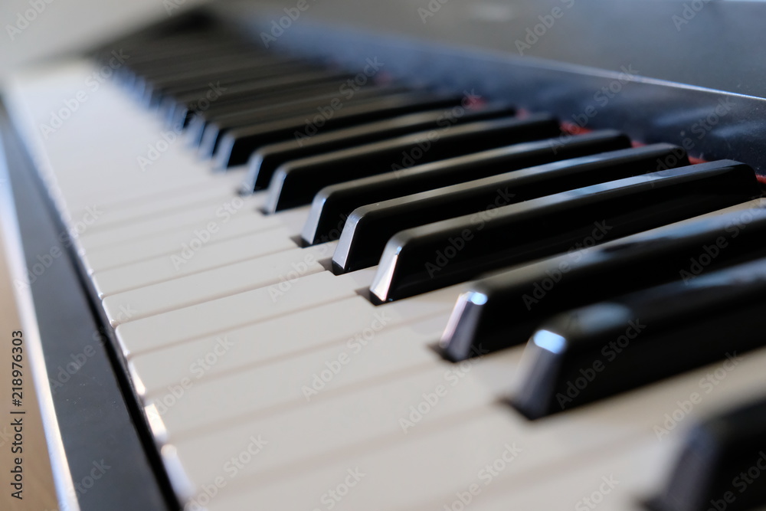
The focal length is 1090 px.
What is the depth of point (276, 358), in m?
0.155
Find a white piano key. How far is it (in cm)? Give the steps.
Position in the image: (335, 415)
Edge pixels: (182, 455), (516, 357)
Size in the image = √((516 - 182)² + (455 - 357)²) = 348 px
True size ≈ 4.5 cm
Distance = focal length · true size / size in the image = 1090 · 4.5 / 348 = 14.1 cm
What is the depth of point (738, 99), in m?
0.183
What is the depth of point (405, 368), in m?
0.150
